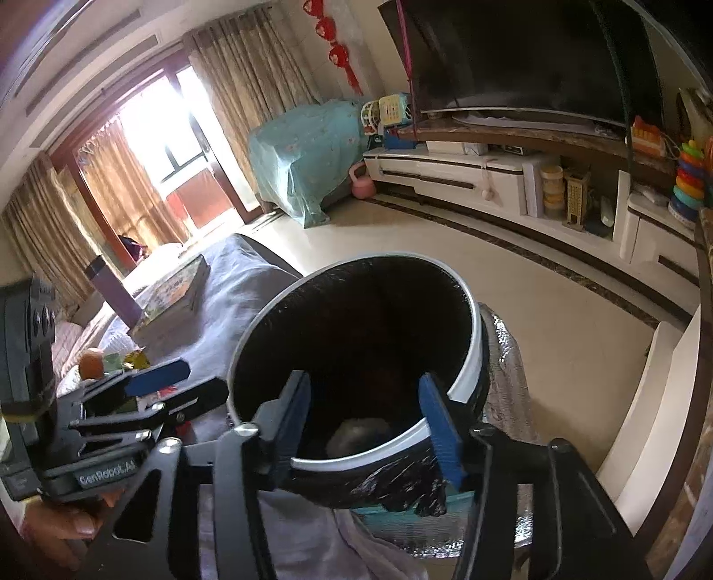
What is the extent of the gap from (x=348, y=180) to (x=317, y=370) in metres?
1.689

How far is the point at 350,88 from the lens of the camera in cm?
148.6

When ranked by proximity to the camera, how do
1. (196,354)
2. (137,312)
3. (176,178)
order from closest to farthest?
(196,354) → (137,312) → (176,178)

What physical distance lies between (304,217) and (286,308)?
1.617m

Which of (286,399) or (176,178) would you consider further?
(176,178)

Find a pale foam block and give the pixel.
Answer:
[357,435]

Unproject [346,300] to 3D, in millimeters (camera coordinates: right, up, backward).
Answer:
(-16, 7, -272)

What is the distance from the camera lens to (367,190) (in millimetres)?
1693

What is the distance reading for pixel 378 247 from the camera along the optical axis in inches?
49.39

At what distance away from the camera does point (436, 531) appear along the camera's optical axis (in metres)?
0.263

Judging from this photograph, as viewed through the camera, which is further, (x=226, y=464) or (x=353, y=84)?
(x=353, y=84)

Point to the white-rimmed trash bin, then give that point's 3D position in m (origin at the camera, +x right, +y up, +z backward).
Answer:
[473,357], at (0.059, -0.027, -0.138)

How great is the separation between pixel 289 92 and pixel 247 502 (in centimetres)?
278.6

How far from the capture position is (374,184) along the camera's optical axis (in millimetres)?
1680

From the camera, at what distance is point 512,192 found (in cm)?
83.0

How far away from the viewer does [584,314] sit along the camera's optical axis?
23.85 inches

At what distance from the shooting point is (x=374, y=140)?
152.7 cm

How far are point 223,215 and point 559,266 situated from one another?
3.691 metres

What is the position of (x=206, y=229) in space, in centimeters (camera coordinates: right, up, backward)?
(-205.0, 101.8, -311.8)
